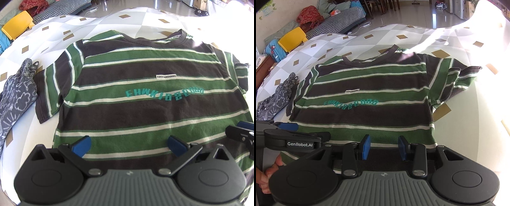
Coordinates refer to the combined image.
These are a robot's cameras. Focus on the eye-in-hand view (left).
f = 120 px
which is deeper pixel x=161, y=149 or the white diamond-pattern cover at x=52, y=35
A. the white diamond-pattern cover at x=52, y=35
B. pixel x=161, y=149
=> A. the white diamond-pattern cover at x=52, y=35
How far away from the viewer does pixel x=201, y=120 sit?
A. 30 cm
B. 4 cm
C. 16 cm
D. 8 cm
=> C. 16 cm
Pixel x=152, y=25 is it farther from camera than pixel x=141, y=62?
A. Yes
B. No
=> A. Yes
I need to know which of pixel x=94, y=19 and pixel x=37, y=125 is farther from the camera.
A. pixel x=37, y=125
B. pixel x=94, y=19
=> B. pixel x=94, y=19
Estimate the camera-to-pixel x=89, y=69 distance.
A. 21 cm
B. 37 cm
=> A. 21 cm
